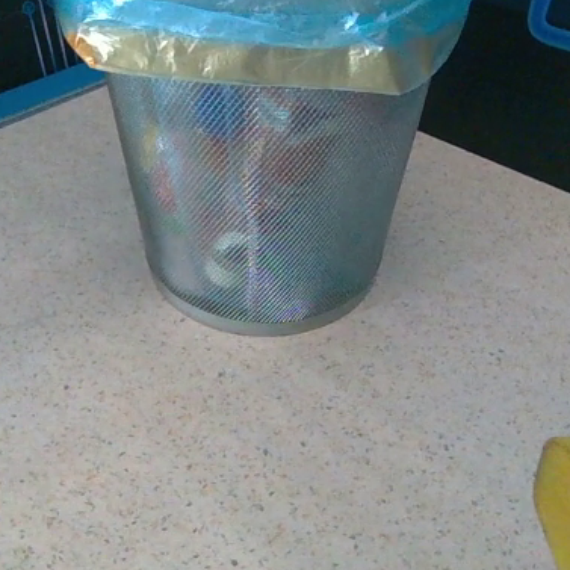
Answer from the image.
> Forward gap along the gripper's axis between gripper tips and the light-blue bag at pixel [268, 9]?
I'd say 22.9cm.
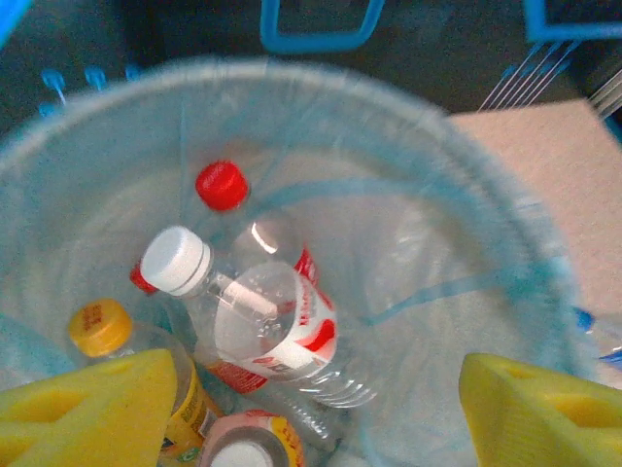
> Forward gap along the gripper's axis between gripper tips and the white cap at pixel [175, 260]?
I'd say 8.6cm.
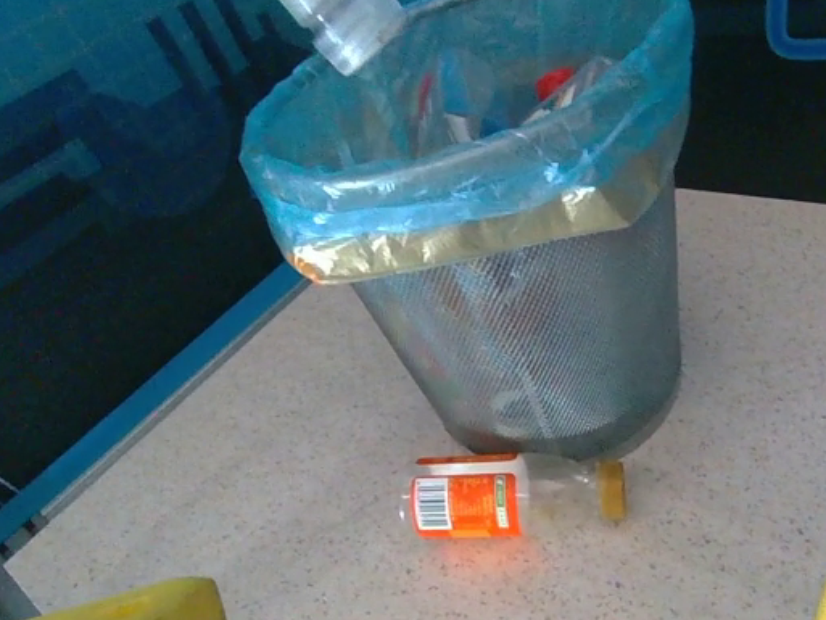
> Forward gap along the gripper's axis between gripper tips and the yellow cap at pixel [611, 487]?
I'd say 28.0cm.
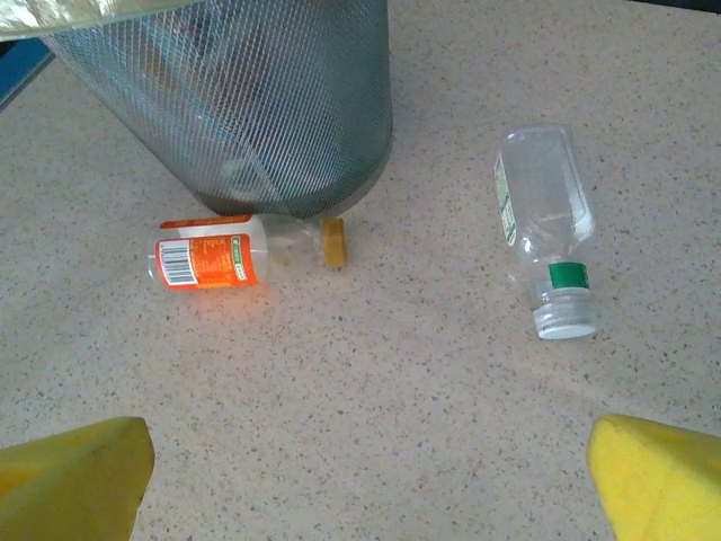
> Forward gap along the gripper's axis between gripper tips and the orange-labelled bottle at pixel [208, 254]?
I'd say 24.5cm.
